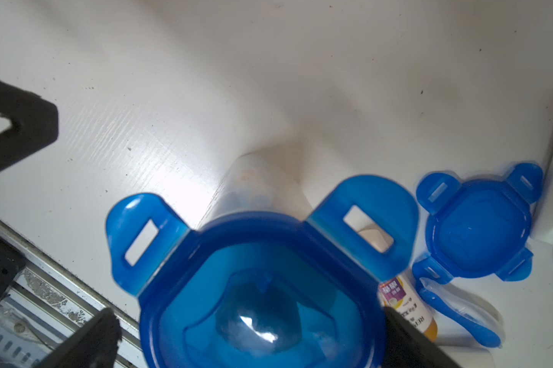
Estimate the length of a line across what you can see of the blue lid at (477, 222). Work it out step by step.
True size ≈ 9.4 cm
Edge pixels: (427, 220), (530, 225)
Size in pixels = sqrt((530 - 427)^2 + (225 - 220)^2) = 103 px
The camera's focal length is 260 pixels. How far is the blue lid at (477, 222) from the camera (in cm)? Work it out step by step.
Distance = focal length * true size / size in pixels = 260 * 9.4 / 103 = 23.7 cm
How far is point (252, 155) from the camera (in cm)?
22.2
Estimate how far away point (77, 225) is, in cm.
23.7
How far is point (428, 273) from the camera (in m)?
0.241
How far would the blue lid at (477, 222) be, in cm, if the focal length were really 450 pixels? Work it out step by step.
Distance = focal length * true size / size in pixels = 450 * 9.4 / 103 = 41.1 cm
